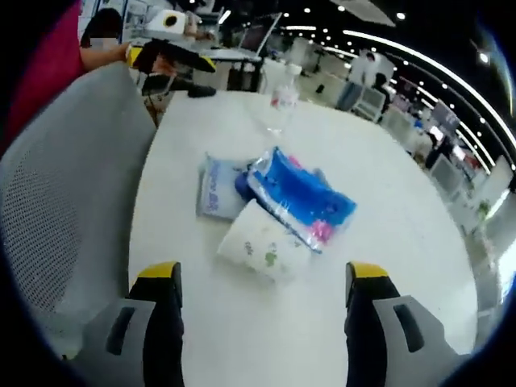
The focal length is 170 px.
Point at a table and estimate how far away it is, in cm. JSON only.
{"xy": [387, 234], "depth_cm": 26.8}
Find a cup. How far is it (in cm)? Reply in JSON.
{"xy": [260, 242], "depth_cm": 14.7}
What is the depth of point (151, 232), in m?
0.179
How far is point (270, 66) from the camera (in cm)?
159.4
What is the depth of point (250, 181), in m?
0.213
